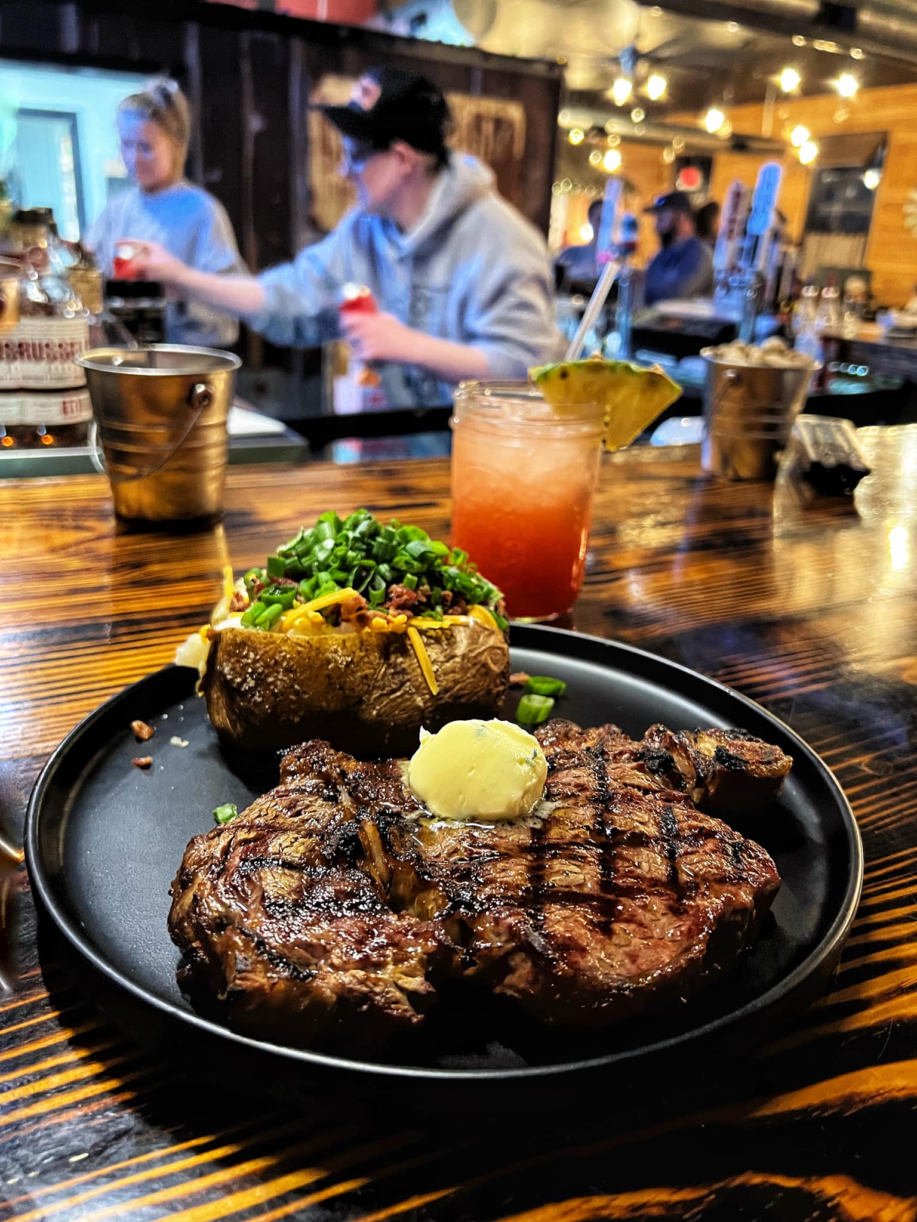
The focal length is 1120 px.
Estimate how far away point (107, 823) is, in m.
0.394
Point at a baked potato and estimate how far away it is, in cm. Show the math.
Position in the image: (352, 642)
Edges: (179, 661), (504, 620)
Apparent size = sqrt((504 - 179)^2 + (661 - 620)^2) = 328 px
Physical size: about 13.6 cm
Distance from the camera = focal length * physical size / apparent size = 1120 * 13.6 / 328 = 46.4 cm
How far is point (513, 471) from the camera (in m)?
0.593
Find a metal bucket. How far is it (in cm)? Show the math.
Position in the image: (162, 429)
Edges: (150, 345), (174, 523)
Apparent size = sqrt((174 - 150)^2 + (523 - 345)^2) = 180 px
Physical size: about 10.8 cm
Distance from the camera = focal length * physical size / apparent size = 1120 * 10.8 / 180 = 67.2 cm
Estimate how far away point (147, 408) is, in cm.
65.3
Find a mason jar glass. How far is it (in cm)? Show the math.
Position in the image: (525, 491)
Edges: (510, 382), (542, 619)
Apparent size = sqrt((542 - 510)^2 + (619 - 382)^2) = 239 px
Physical size: about 12.8 cm
Distance from the camera = focal length * physical size / apparent size = 1120 * 12.8 / 239 = 60.0 cm
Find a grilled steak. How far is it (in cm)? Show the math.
Position in the image: (482, 892)
Edges: (169, 926), (766, 853)
Apparent size = sqrt((766 - 169)^2 + (926 - 853)^2) = 601 px
Physical size: about 18.1 cm
Distance from the camera = focal length * physical size / apparent size = 1120 * 18.1 / 601 = 33.7 cm
